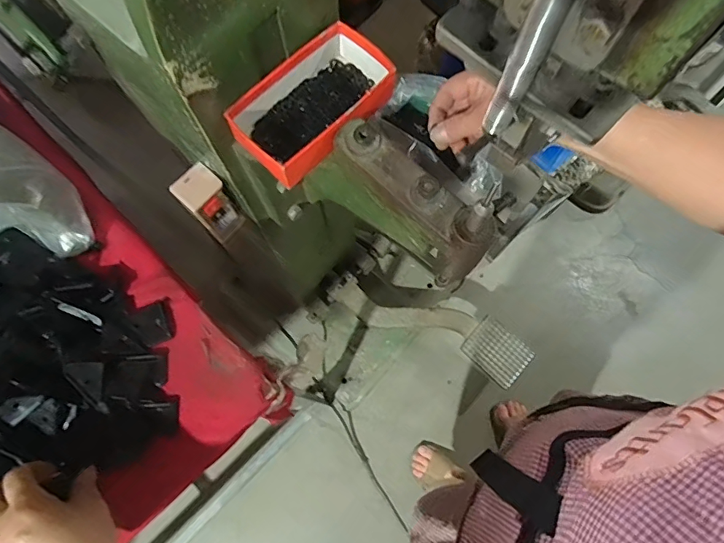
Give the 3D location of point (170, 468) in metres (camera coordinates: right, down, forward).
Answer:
(-0.184, 0.190, 0.457)

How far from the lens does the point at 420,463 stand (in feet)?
4.017

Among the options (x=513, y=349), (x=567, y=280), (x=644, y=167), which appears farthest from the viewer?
(x=567, y=280)

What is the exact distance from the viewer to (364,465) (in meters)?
1.249

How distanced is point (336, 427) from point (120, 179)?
1084 mm

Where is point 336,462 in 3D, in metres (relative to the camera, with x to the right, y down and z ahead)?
(-0.068, 0.504, 1.250)

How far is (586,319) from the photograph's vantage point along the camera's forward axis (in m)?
1.337

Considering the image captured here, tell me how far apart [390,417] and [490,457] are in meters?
0.739

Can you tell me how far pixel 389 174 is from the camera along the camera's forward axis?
0.443 m

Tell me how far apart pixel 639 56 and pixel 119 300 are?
0.503 metres

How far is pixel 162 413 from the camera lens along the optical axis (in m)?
0.471

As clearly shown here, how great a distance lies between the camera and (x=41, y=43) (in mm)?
463

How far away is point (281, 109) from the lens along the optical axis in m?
0.501

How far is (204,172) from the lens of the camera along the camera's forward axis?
0.562 m

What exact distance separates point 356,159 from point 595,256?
1.193 meters

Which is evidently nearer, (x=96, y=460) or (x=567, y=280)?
(x=96, y=460)

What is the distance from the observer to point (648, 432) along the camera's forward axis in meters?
0.291

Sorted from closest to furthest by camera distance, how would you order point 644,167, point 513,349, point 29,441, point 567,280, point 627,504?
point 627,504, point 644,167, point 29,441, point 513,349, point 567,280

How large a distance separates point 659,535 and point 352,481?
1.126 metres

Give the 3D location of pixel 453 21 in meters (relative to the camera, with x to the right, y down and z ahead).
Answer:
(0.037, -0.102, 0.193)

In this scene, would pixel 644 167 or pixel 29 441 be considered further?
pixel 29 441

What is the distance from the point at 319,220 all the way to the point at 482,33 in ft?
2.426

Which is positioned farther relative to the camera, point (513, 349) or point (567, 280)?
point (567, 280)
